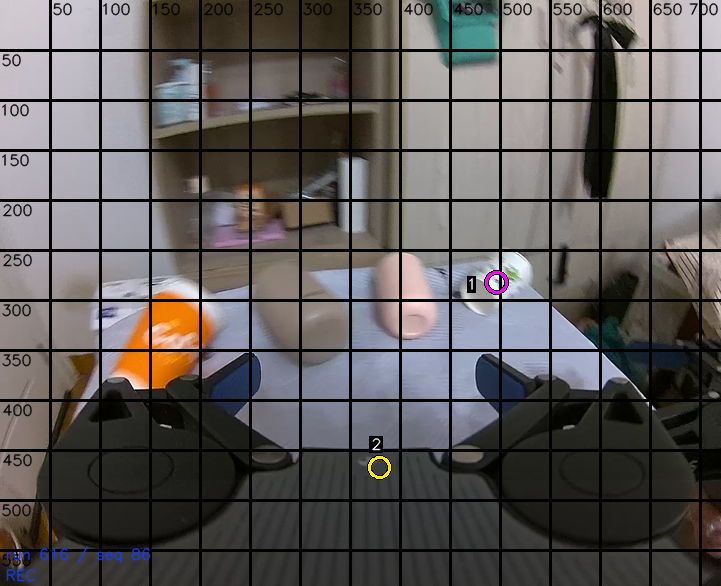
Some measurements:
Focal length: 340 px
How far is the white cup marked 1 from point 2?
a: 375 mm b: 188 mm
a: 375 mm

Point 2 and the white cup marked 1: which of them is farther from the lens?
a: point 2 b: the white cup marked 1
b: the white cup marked 1

